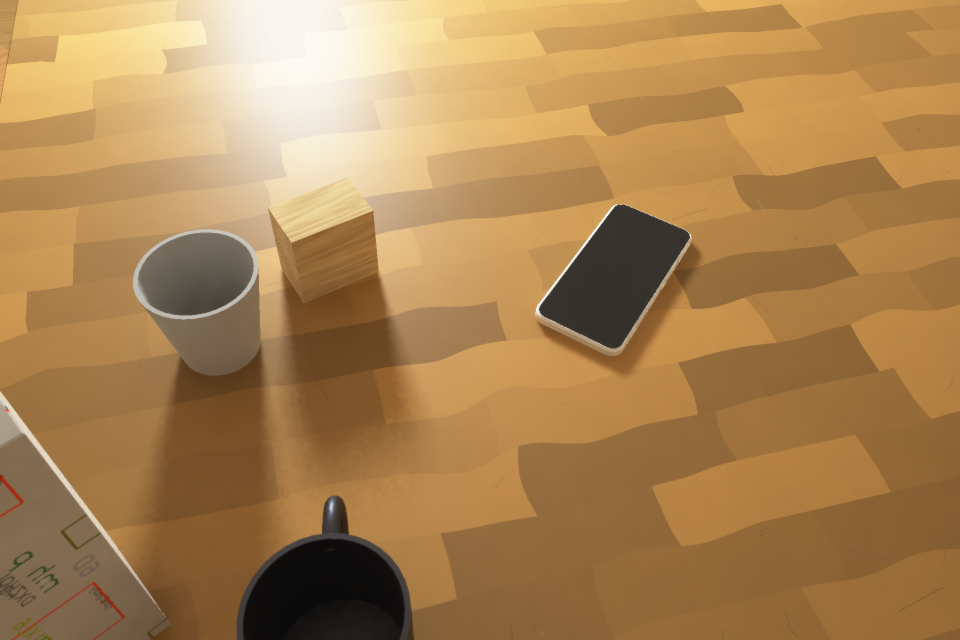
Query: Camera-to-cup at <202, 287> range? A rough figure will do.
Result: 58 cm.
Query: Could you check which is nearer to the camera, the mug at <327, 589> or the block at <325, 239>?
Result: The mug.
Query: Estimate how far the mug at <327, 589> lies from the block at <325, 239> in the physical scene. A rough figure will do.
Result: 25 cm.
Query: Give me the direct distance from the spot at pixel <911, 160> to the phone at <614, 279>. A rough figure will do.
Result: 34 cm.
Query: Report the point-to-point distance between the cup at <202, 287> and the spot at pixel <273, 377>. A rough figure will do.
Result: 8 cm.
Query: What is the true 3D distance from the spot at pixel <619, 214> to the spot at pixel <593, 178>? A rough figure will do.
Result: 6 cm.
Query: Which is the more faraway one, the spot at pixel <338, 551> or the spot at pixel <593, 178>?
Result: The spot at pixel <593, 178>.
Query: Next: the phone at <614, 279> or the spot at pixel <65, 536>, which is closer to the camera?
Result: The spot at pixel <65, 536>.
